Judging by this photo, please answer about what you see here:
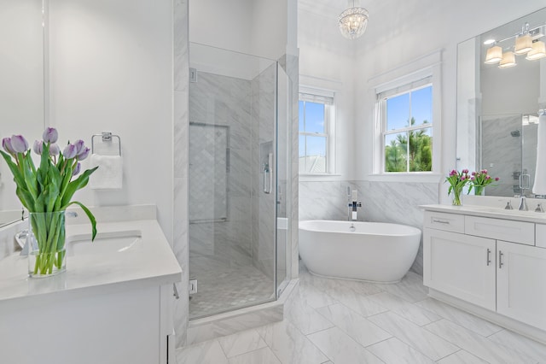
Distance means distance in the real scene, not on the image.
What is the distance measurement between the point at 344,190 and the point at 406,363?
2.62 m

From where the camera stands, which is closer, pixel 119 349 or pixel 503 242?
pixel 119 349

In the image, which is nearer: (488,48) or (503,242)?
(503,242)

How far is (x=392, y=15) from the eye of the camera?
3568mm

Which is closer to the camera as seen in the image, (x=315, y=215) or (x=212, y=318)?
(x=212, y=318)

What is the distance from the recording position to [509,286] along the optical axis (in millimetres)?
2025

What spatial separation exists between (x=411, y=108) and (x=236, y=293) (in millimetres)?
3023

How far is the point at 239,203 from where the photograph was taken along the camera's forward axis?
273 centimetres

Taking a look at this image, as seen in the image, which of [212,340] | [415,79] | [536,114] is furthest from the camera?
[415,79]

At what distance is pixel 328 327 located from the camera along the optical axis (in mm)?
2092

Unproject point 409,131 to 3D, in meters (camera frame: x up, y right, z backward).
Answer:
(0.65, 1.75, -3.55)

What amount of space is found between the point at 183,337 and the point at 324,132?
3121mm

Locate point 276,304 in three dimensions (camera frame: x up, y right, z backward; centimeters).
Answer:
(-97, 3, -221)

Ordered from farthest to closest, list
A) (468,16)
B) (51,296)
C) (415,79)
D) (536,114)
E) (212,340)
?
1. (415,79)
2. (468,16)
3. (536,114)
4. (212,340)
5. (51,296)

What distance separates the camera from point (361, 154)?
4078 mm

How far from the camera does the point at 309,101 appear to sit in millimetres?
3881

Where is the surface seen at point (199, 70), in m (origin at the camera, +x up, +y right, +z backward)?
(0.93, -0.62, -2.32)

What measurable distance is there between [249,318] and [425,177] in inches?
98.3

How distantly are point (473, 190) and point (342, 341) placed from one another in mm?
1997

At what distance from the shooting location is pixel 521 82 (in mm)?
2430

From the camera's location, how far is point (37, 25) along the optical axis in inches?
55.0

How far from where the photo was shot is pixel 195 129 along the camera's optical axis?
7.69 ft

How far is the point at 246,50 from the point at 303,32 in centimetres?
93
